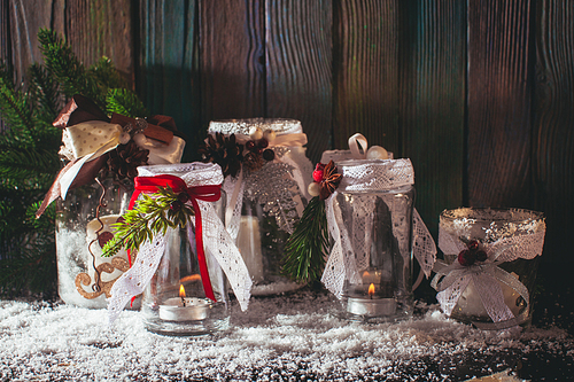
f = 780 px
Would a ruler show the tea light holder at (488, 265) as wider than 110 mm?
no

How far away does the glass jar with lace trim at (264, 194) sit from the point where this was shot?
The camera is separated from the glass jar with lace trim at (264, 194) by 662 mm.

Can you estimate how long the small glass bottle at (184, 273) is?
Measured along its longest side, the small glass bottle at (184, 273) is about 128 mm.

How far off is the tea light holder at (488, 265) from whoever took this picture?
From the look of it, the tea light holder at (488, 265) is 580 mm from the camera.

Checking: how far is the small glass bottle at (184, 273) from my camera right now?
The camera is separated from the small glass bottle at (184, 273) by 595 mm.

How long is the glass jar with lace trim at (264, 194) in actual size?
At its longest, the glass jar with lace trim at (264, 194) measures roughly 148 mm.

